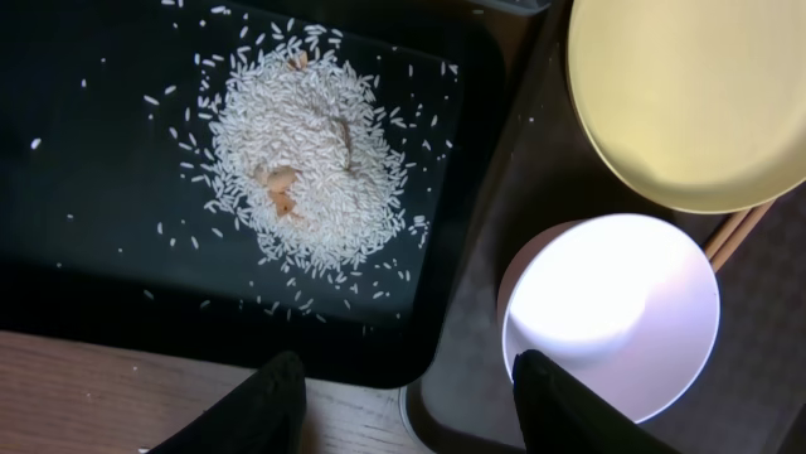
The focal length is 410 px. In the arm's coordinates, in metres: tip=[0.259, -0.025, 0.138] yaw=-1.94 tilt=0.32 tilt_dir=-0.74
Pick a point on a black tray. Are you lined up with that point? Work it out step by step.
Black tray: at (102, 182)
Where the gripper would land: (375, 247)
Offset right in the picture ≈ -0.145 m
Offset up in the picture ≈ 0.037 m
Picture right, in the arm's axes = (cos(yaw), sin(yaw)) = (cos(-1.94), sin(-1.94)) = (-0.361, -0.933)
Picture up, in the arm's axes = (-sin(yaw), cos(yaw)) = (0.933, -0.361)
Move = offset right × picture right + offset up × picture up = -0.145 × (-0.361, -0.933) + 0.037 × (0.933, -0.361) = (0.087, 0.122) m
Target = tip + move = (0.259, -0.025) + (0.087, 0.122) = (0.346, 0.097) m
Distance to move = √(0.087² + 0.122²) = 0.150 m
Lined up (within 0.02 m)? 0.150 ≥ 0.02, so no
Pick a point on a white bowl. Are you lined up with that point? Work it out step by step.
White bowl: at (608, 294)
Where the gripper would land: (375, 247)
Offset right in the picture ≈ 0.146 m
Offset up in the picture ≈ -0.031 m
Picture right, in the arm's axes = (cos(yaw), sin(yaw)) = (cos(-1.94), sin(-1.94)) = (-0.361, -0.933)
Picture up, in the arm's axes = (-sin(yaw), cos(yaw)) = (0.933, -0.361)
Move = offset right × picture right + offset up × picture up = 0.146 × (-0.361, -0.933) + (-0.031) × (0.933, -0.361) = (-0.082, -0.125) m
Target = tip + move = (0.259, -0.025) + (-0.082, -0.125) = (0.177, -0.150) m
Distance to move = √((-0.082)² + (-0.125)²) = 0.149 m
Lined up (within 0.02 m)? 0.149 ≥ 0.02, so no
